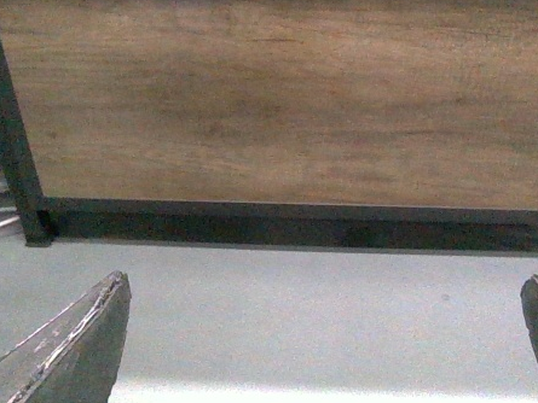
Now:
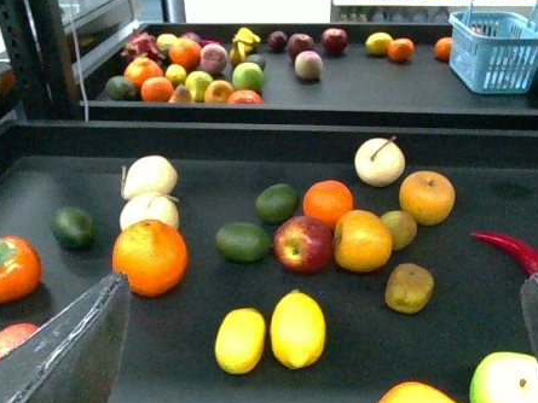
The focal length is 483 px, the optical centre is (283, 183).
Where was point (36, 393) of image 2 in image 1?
on the gripper
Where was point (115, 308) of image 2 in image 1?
on the gripper
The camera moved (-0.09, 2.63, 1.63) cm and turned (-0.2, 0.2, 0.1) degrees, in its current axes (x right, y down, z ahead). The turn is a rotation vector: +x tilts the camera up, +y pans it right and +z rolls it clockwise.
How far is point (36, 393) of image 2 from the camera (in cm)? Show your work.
In image 1: it moves with the camera, so can't triangulate
Estimated depth ≈ 7.1 cm
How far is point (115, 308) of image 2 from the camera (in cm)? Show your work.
In image 1: it moves with the camera, so can't triangulate
Estimated depth ≈ 9.1 cm
